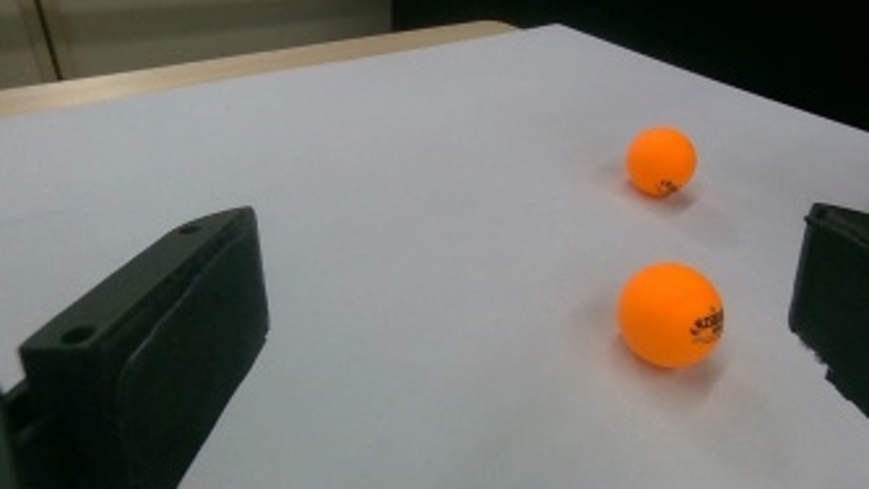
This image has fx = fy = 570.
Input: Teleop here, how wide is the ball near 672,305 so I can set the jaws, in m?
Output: 0.036 m
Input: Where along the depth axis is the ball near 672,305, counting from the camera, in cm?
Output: 20.3 cm
